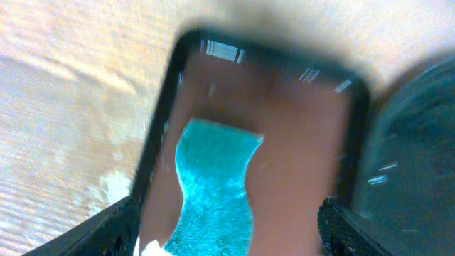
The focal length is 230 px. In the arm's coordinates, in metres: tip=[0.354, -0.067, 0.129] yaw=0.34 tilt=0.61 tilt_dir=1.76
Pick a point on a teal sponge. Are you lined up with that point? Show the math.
Teal sponge: at (212, 177)
Where the gripper would land if lowered vertically: (215, 184)
Gap right in the picture ≈ -0.002 m
Gap up in the picture ≈ 0.007 m
Picture right, in the arm's axes = (cos(yaw), sin(yaw)) = (cos(0.34), sin(0.34)) = (0.943, 0.333)
Picture up, in the arm's axes = (-sin(yaw), cos(yaw)) = (-0.333, 0.943)
Move = gap right * picture right + gap up * picture up = -0.002 * (0.943, 0.333) + 0.007 * (-0.333, 0.943) = (-0.004, 0.006) m
Goal = tip + move = (0.354, -0.067) + (-0.004, 0.006) = (0.350, -0.061) m
Distance to move = sqrt((-0.004)^2 + 0.006^2) = 0.007 m
Lined up (within 0.02 m)? 0.007 < 0.02, so yes
